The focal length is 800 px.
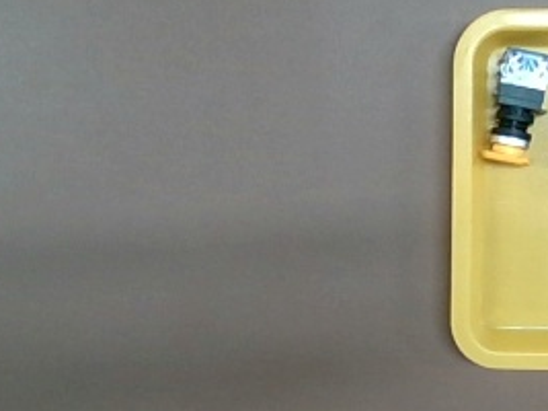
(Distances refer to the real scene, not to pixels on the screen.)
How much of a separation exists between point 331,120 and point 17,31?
25.0 cm

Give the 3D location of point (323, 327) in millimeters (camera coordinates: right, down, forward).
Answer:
(40, 99, 638)

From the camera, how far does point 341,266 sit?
0.629m

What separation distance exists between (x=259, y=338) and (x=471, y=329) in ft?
0.568

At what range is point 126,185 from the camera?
0.658 meters

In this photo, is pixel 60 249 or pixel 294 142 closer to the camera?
pixel 294 142

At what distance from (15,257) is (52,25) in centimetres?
18.7

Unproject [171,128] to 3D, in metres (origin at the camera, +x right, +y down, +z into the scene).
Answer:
(-0.076, -0.058, 0.645)

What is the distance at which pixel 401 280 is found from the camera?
619mm

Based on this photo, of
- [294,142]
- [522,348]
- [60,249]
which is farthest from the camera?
[60,249]

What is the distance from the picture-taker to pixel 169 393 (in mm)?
673

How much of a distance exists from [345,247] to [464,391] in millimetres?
151

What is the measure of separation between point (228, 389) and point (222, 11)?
0.298 meters

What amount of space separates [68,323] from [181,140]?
182mm

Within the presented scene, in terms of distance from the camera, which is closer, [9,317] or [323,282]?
[323,282]

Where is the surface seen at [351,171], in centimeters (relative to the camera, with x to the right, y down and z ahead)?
(6.1, -2.5, 61.8)

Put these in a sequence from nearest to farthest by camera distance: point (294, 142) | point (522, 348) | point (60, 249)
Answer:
point (522, 348), point (294, 142), point (60, 249)

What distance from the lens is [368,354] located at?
63.2 cm

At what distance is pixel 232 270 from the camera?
64.8 cm

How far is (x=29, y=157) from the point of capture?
2.205 ft

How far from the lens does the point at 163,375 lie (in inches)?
26.46

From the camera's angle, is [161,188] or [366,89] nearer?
[366,89]

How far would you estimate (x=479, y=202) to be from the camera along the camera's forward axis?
0.592 meters
